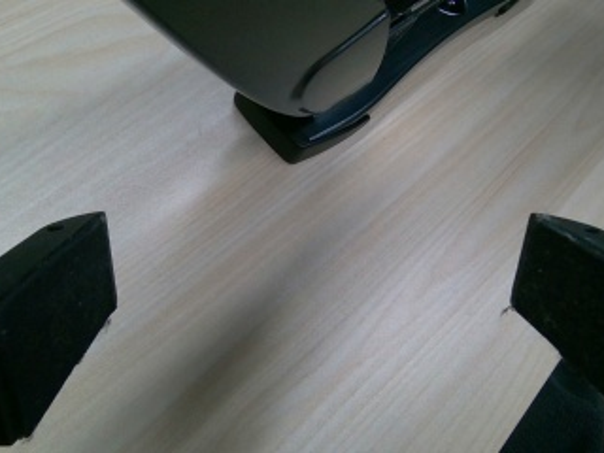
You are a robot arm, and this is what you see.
1. Estimate the distance from the camera to the point at <499, 242>. Round it.
8 inches
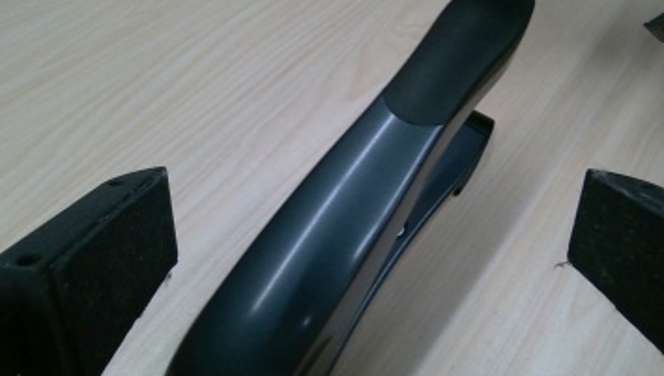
2. Estimate the distance from the camera to the point at <240, 12>. Round it.
13 inches
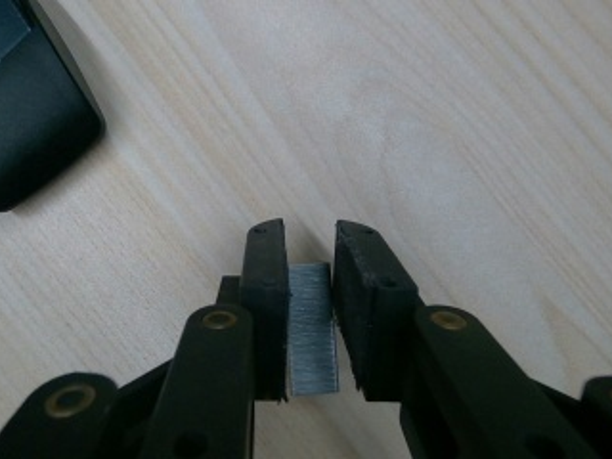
3. Estimate the distance from the camera to the point at <35, 117>. Round it.
4 inches
